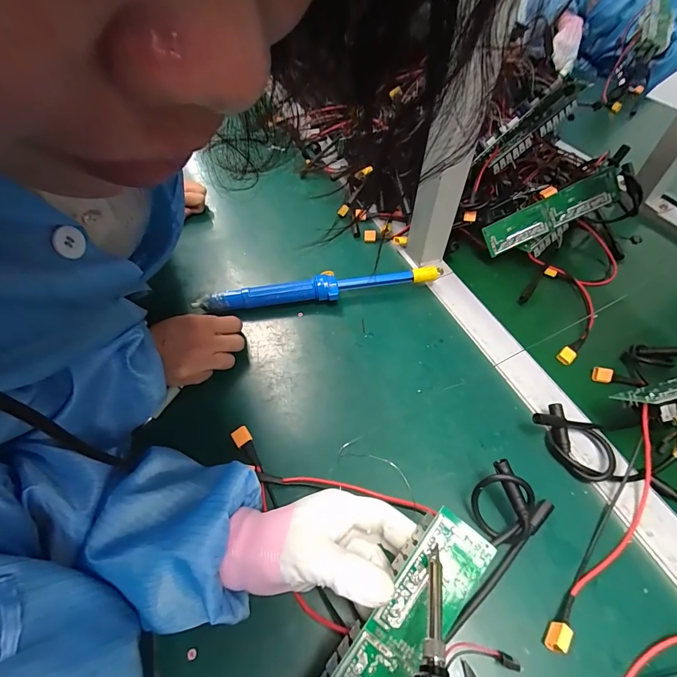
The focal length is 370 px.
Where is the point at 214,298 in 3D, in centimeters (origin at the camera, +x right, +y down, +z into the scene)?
(-15.8, -5.0, 47.0)

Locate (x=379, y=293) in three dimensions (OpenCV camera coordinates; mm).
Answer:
(56, -61, 508)

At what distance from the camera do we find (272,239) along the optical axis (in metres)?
0.564

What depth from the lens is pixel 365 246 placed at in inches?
23.08

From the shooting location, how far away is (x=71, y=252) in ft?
0.764

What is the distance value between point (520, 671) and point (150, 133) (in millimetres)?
385

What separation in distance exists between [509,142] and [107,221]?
1.753 ft

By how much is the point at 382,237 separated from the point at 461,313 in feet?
0.609

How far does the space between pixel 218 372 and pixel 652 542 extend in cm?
44.5

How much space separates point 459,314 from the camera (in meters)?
0.483

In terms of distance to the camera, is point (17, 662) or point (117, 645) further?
point (117, 645)

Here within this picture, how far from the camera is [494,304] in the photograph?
53.1 cm

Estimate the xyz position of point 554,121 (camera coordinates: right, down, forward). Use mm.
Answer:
(315, -316, 540)

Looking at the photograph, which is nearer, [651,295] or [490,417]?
[490,417]

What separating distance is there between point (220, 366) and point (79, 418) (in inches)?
5.37

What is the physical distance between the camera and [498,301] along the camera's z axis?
52.9 cm

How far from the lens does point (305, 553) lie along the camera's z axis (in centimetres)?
24.3

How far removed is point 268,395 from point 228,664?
8.90 inches

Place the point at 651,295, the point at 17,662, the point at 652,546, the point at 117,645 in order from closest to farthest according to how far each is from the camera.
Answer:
the point at 17,662
the point at 117,645
the point at 652,546
the point at 651,295

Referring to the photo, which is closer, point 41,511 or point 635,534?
point 41,511

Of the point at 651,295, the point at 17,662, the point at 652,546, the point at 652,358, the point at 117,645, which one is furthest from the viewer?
the point at 651,295

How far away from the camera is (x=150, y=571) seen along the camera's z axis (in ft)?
0.774

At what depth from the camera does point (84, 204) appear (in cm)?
23.8
